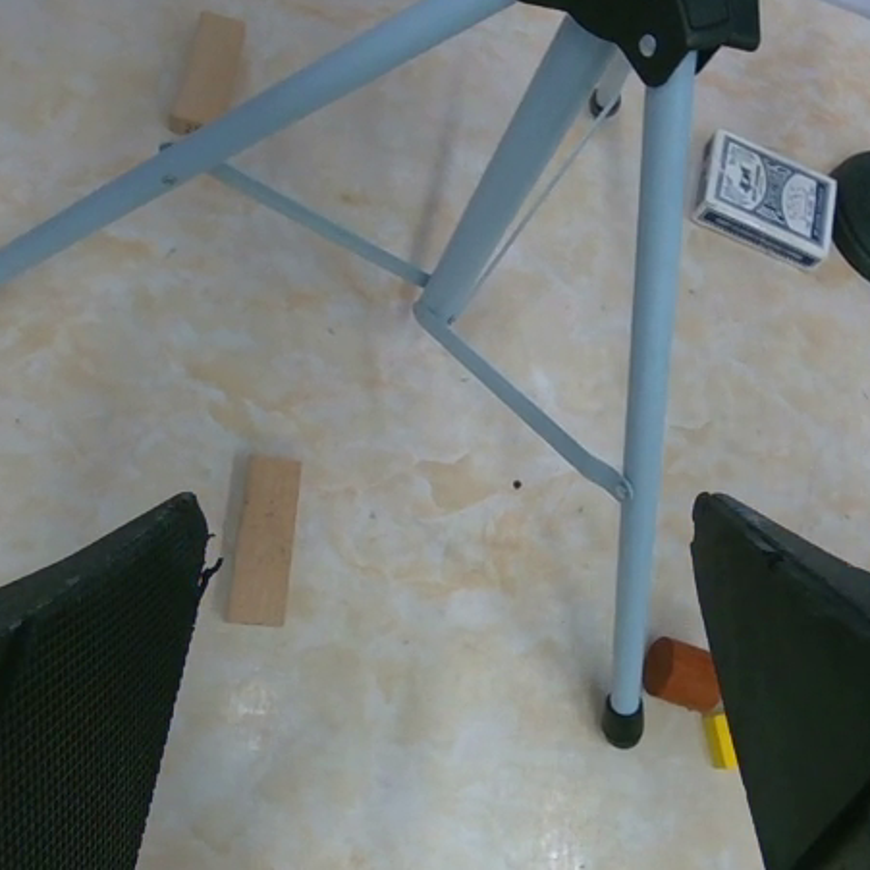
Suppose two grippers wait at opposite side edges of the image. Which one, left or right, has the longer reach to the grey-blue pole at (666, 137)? left
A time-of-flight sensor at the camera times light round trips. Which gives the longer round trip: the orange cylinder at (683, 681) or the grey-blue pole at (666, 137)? the orange cylinder
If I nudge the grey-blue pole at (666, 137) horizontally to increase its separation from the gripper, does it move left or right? right
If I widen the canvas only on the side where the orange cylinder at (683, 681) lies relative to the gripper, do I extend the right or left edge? right
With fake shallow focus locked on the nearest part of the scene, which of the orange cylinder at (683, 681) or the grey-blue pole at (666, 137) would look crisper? the grey-blue pole
